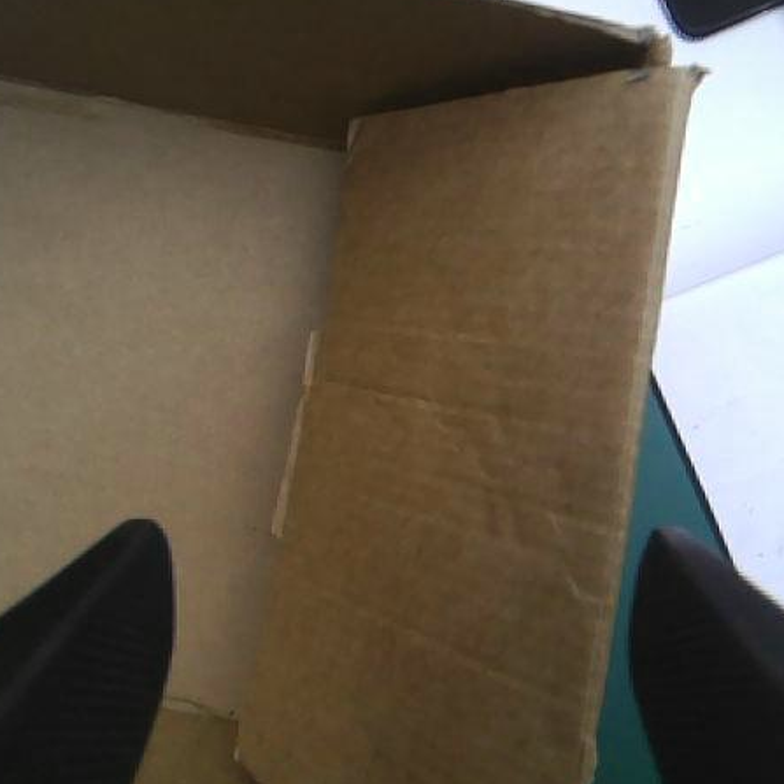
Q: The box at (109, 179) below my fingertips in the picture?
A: No.
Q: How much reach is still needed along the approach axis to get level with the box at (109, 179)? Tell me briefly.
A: Looks like 16.8 cm.
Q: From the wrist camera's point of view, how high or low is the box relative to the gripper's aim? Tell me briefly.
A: Should be 2.9 cm up.
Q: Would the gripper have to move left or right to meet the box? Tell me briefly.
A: Left.
